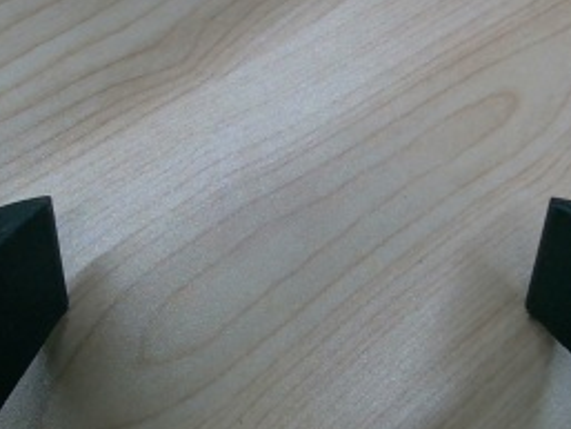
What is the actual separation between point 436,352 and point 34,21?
5.99 inches

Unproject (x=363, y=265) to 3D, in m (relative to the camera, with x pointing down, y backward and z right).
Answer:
(0.014, -0.131, 0.021)

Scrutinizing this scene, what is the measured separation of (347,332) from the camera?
0.125 meters

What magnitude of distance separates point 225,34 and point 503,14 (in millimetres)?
92

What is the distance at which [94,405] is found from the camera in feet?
0.375

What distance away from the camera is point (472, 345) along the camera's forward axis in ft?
0.414

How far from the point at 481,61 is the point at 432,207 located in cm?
5.4

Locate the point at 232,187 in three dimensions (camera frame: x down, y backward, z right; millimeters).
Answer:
(-8, -136, -15)

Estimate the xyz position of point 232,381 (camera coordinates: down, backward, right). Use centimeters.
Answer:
(4.1, -11.9, -1.3)

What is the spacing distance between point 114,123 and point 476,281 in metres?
0.111

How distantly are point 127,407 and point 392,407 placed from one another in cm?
6.4

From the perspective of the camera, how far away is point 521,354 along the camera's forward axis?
4.97 inches

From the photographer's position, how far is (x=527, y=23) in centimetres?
16.1

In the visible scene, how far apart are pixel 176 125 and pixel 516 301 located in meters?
0.106

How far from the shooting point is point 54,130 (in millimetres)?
137

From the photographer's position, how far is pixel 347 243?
0.436ft

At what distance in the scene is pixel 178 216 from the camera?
0.132 m

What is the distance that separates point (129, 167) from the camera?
13.6 centimetres
